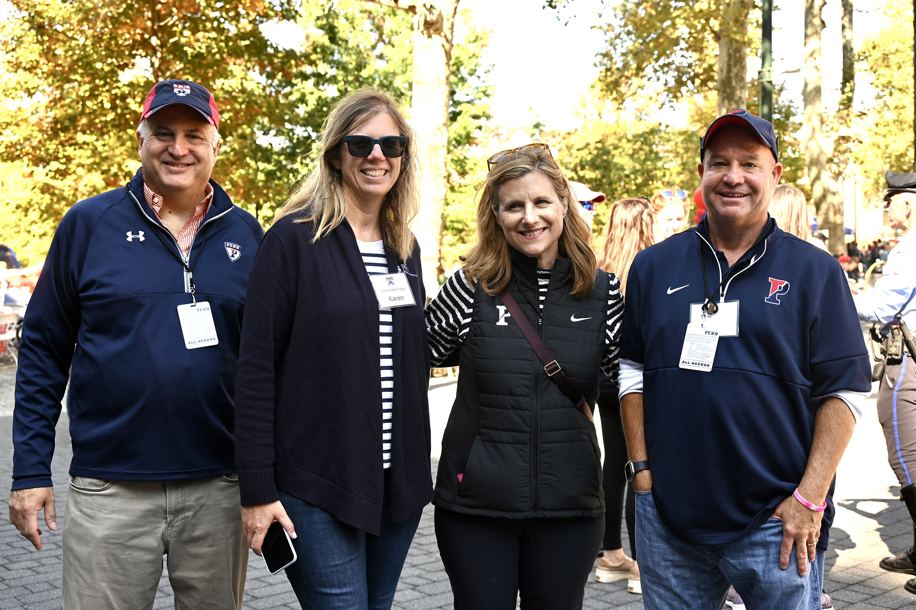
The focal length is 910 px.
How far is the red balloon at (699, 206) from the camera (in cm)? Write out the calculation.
Endpoints: (699, 187), (700, 221)
Actual span ≈ 21.3 cm
Span in pixels = √((700 - 699)² + (221 - 187)²) = 34 px
Distance from the camera = focal length · actual span / span in pixels = 910 · 21.3 / 34 = 570.1 cm
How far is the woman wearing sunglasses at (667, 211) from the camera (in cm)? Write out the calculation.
Endpoints: (667, 188), (667, 238)
Actual span ≈ 33.9 cm
Span in pixels = 238 - 188 = 50 px
Distance from the camera = focal length · actual span / span in pixels = 910 · 33.9 / 50 = 617.0 cm
